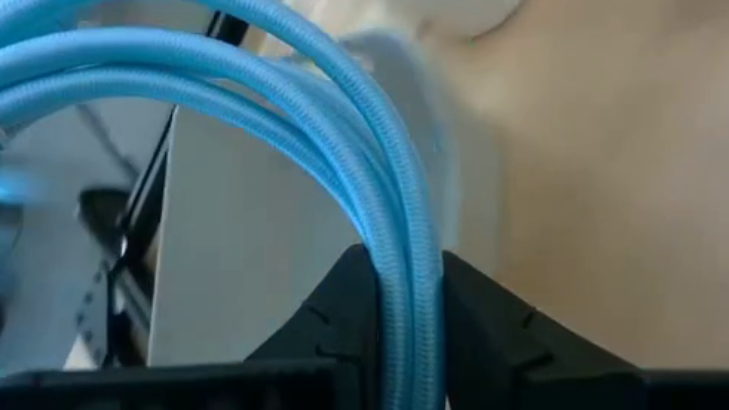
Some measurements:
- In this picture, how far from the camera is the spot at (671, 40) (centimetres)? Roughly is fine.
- Around 18 centimetres
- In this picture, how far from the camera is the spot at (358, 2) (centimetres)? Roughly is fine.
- Around 27 centimetres
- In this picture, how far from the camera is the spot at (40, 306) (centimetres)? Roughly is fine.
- Around 244 centimetres
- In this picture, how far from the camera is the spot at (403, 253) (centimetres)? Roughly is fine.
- Around 9 centimetres
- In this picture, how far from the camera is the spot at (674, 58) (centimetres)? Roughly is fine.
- Around 18 centimetres
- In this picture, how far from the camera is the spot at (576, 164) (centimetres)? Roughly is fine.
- Around 19 centimetres
